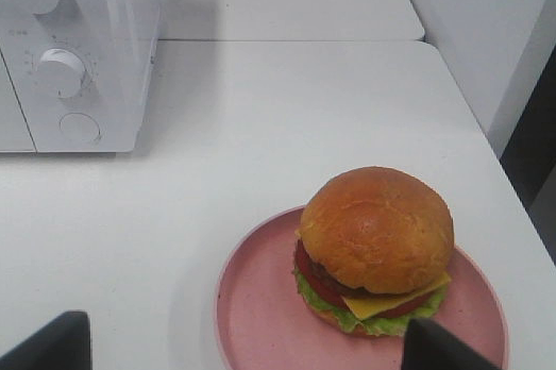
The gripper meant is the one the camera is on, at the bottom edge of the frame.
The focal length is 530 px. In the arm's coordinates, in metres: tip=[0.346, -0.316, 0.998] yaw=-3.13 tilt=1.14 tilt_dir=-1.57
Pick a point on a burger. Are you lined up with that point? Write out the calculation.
Burger: at (376, 249)
Spot straight below the gripper: below the picture
Gap right in the picture ≈ 0.089 m
Gap up in the picture ≈ 0.159 m
Picture right, in the arm's axes = (cos(yaw), sin(yaw)) = (cos(-3.13), sin(-3.13)) = (-1.000, -0.012)
Picture up, in the arm's axes = (-sin(yaw), cos(yaw)) = (0.012, -1.000)
Move = gap right · picture right + gap up · picture up = 0.089 · (-1.000, -0.012) + 0.159 · (0.012, -1.000) = (-0.087, -0.160) m
Goal = tip + move = (0.346, -0.316) + (-0.087, -0.160) = (0.259, -0.476) m
Length of the move = √((-0.087)² + (-0.160)²) = 0.182 m
Lined up (within 0.02 m)? 0.182 ≥ 0.02, so no
